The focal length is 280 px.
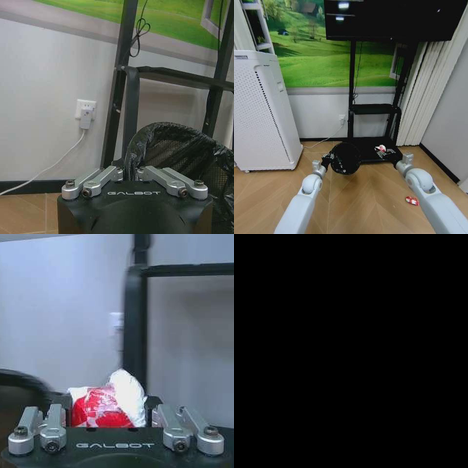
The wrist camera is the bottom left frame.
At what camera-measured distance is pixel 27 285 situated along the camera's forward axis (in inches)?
40.02

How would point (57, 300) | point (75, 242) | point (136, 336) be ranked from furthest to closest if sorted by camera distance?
point (57, 300)
point (75, 242)
point (136, 336)

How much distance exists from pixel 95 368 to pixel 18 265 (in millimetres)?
477

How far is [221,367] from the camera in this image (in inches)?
35.81

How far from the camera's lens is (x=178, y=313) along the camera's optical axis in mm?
894

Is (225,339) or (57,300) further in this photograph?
(57,300)

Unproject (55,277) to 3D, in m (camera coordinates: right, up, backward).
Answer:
(-0.218, 0.261, -0.975)

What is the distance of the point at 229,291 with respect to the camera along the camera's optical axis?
32.89 inches

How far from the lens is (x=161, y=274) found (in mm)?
583

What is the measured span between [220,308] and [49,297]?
0.573 m

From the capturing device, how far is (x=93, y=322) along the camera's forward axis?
987 millimetres

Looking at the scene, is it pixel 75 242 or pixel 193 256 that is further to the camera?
pixel 75 242

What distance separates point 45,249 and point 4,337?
0.399m

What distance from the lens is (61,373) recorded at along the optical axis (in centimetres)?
108.9

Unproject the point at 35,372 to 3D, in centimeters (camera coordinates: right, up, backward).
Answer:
(-32.7, -8.7, -112.0)

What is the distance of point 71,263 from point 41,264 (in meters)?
0.117

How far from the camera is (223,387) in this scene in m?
0.927

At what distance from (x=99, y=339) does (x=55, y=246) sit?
357 millimetres

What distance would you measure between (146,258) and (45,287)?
17.04 inches

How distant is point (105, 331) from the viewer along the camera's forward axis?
38.70 inches

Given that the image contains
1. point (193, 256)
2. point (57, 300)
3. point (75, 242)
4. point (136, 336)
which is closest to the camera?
point (136, 336)

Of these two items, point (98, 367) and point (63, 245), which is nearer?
point (63, 245)

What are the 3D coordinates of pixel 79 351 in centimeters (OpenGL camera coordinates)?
(-14.0, -0.2, -103.8)
